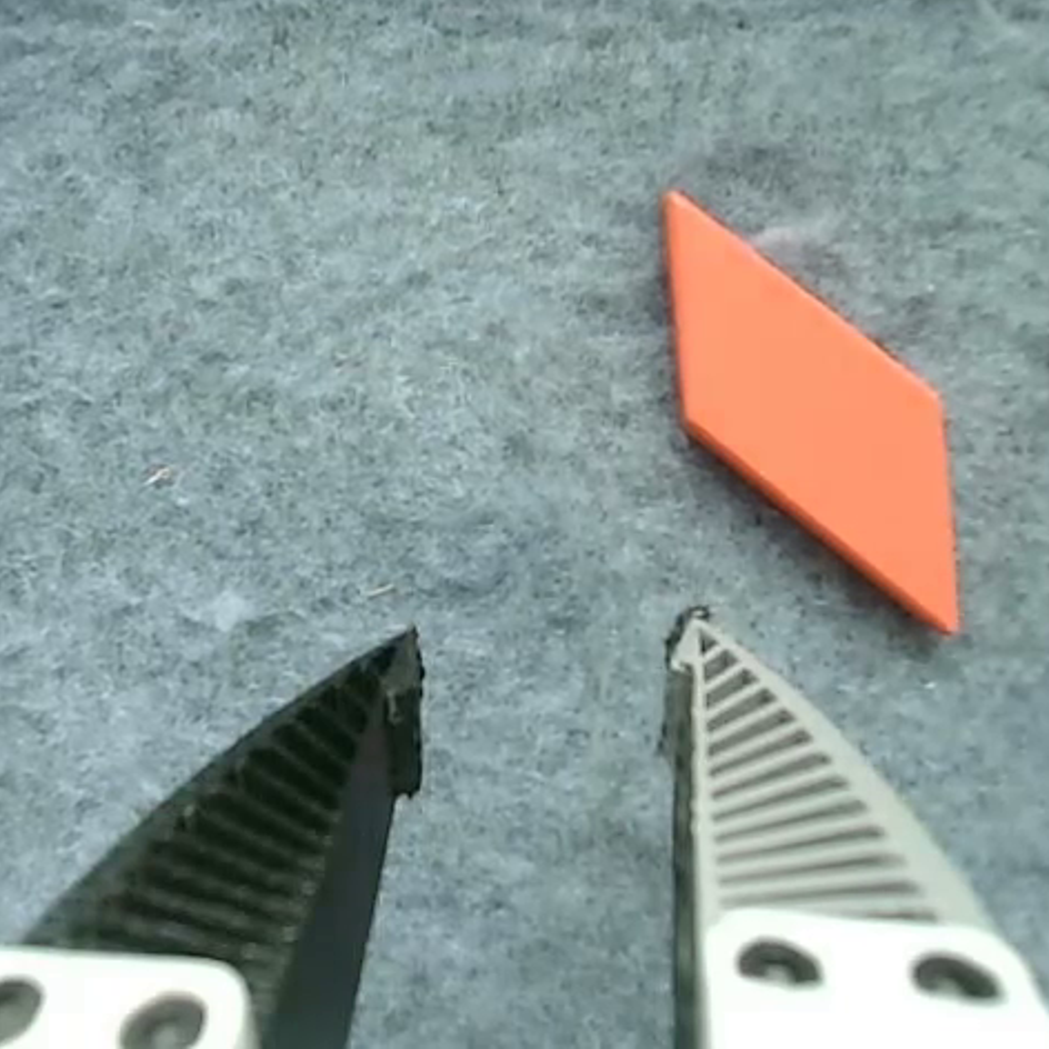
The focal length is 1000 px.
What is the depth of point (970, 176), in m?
0.151
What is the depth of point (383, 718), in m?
0.117
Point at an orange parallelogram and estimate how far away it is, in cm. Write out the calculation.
Position in the image: (790, 392)
Opposite edges: (755, 483), (871, 340)
Size in the image = √((871 − 755)² + (483 − 340)²) = 184 px
Real size ≈ 2.6 cm
Distance from the camera = focal length × real size ÷ size in the image = 1000 × 2.6 ÷ 184 = 14.1 cm
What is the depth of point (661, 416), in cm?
15.3
